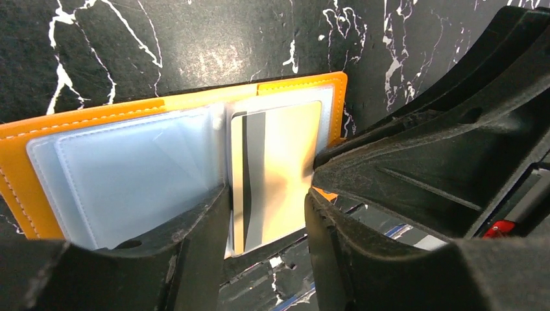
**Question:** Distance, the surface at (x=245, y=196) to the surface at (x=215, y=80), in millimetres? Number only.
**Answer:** 64

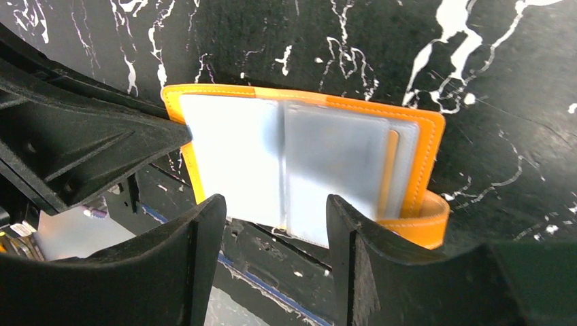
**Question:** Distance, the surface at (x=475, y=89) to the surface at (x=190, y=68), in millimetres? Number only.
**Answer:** 163

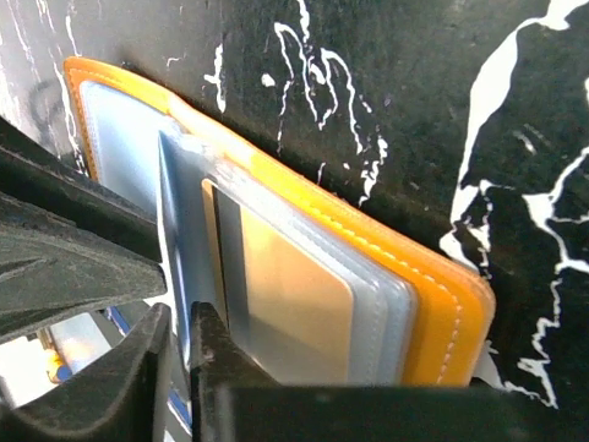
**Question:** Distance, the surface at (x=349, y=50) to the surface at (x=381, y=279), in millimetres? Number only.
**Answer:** 39

